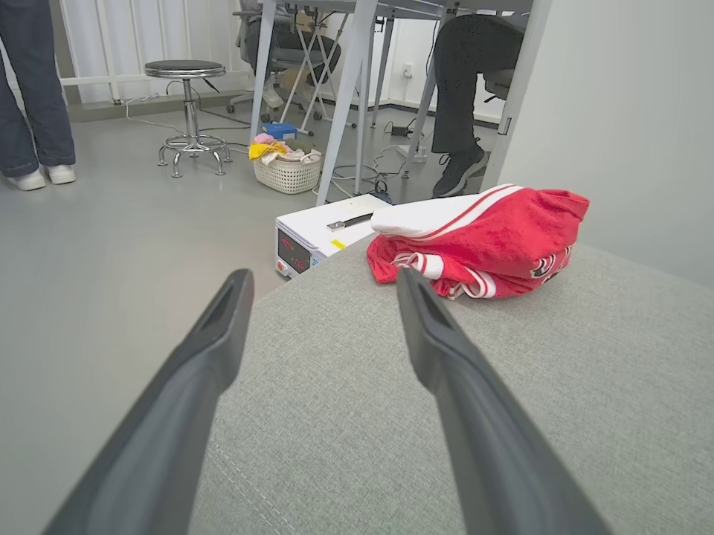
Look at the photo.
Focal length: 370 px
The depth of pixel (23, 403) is 60.7 cm.
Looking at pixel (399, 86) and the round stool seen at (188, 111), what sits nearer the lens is the round stool seen at (188, 111).
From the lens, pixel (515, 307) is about 36.1 cm away.
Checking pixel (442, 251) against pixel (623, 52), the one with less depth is pixel (442, 251).
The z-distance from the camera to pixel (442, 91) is 140.7 cm.
